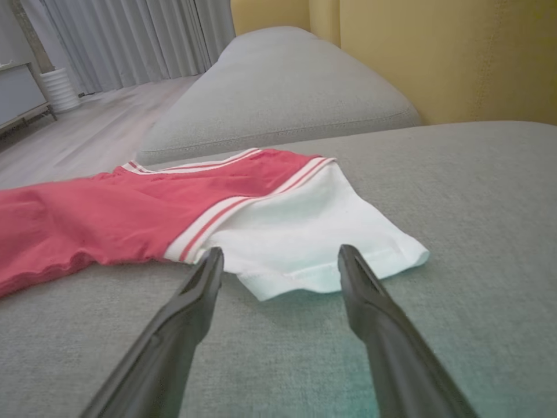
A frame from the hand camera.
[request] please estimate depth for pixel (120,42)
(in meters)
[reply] approx. 3.21 metres
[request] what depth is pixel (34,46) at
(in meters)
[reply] approx. 2.57 metres
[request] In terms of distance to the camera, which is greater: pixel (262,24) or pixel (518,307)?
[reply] pixel (262,24)
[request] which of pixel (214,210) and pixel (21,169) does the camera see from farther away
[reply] pixel (21,169)
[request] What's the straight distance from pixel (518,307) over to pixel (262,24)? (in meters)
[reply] approx. 2.77 metres
